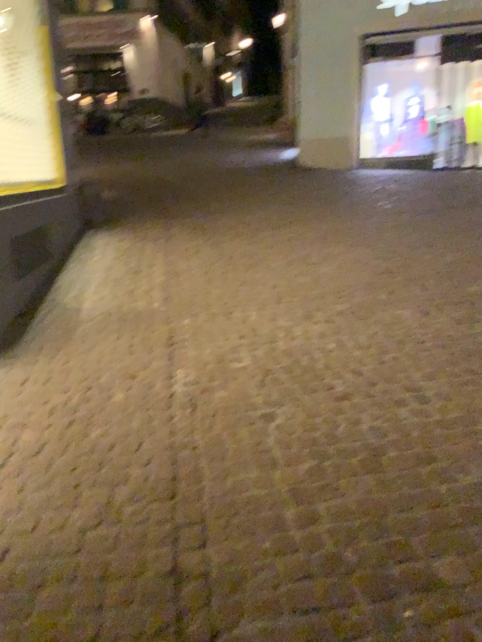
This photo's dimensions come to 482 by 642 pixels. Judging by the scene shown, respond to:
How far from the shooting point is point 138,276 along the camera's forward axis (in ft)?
13.9

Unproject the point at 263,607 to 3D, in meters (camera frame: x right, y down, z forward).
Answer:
(0.07, 0.82, 1.48)

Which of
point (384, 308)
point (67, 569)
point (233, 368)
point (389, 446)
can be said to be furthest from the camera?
point (384, 308)

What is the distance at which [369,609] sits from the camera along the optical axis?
147 cm

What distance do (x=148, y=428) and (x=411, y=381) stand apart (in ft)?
4.32

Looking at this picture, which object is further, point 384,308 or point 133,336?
point 384,308

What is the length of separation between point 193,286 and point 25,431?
1977 mm

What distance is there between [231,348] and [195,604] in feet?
5.48

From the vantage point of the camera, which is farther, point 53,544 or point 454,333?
point 454,333

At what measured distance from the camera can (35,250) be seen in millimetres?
3727

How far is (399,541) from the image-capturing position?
1.70 m

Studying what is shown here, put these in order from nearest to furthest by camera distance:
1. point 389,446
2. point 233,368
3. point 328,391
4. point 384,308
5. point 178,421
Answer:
point 389,446
point 178,421
point 328,391
point 233,368
point 384,308

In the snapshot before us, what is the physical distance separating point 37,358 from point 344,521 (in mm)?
1893

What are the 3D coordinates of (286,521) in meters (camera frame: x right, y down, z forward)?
(0.16, 0.70, 1.79)

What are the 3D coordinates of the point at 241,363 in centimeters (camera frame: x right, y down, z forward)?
(1, 27, 288)

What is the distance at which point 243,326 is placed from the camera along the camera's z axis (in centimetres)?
333

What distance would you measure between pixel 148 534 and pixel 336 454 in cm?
80

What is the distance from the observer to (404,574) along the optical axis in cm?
158

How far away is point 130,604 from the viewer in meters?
1.50

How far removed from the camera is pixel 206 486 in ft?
6.48

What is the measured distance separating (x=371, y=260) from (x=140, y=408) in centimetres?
273

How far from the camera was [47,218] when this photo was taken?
13.3 feet
